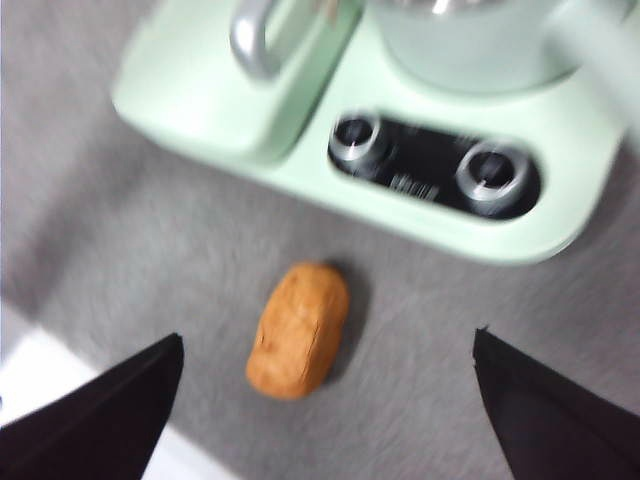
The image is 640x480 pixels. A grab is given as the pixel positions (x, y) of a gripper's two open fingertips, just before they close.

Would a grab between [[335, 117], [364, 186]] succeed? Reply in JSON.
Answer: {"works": true}

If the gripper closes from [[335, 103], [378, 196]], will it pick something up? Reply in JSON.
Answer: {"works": true}

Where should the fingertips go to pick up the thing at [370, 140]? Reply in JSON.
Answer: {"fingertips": [[326, 115], [404, 171]]}

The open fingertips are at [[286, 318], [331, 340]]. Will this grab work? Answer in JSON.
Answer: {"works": false, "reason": "too_narrow"}

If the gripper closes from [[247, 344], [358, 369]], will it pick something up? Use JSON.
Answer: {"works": true}

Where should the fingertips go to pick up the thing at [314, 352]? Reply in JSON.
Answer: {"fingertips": [[256, 325], [362, 349]]}

